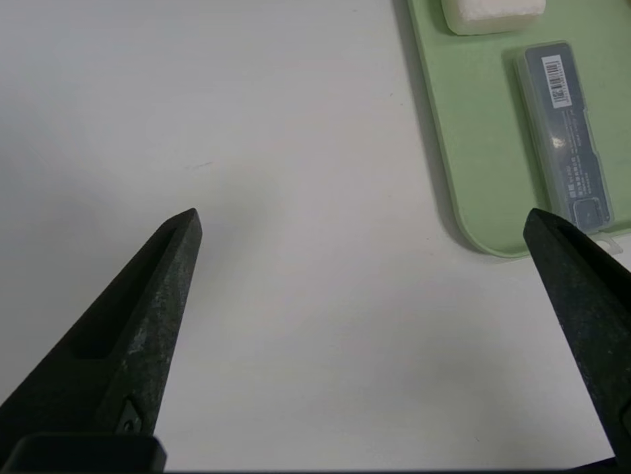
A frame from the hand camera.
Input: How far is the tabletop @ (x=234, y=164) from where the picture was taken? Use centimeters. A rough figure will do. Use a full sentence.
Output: The estimated depth of the tabletop @ (x=234, y=164) from the camera is 27 cm.
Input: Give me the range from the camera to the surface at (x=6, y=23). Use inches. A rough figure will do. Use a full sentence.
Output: The distance from the camera to the surface at (x=6, y=23) is 10 in.
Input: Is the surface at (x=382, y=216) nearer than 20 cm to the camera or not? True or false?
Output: false
